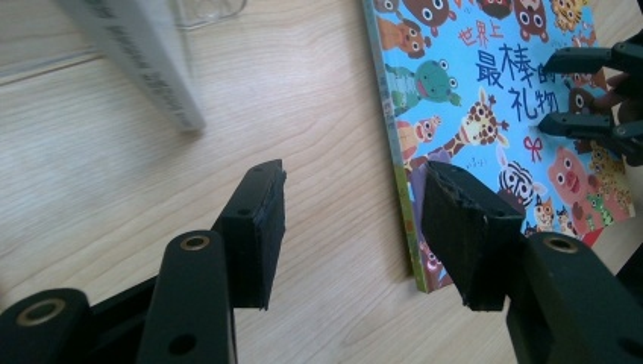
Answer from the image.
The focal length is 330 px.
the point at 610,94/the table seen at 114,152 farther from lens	The point at 610,94
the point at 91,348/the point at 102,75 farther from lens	The point at 102,75
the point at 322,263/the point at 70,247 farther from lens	The point at 322,263
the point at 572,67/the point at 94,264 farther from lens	The point at 572,67
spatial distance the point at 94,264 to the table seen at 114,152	55 mm
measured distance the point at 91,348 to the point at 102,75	154 mm
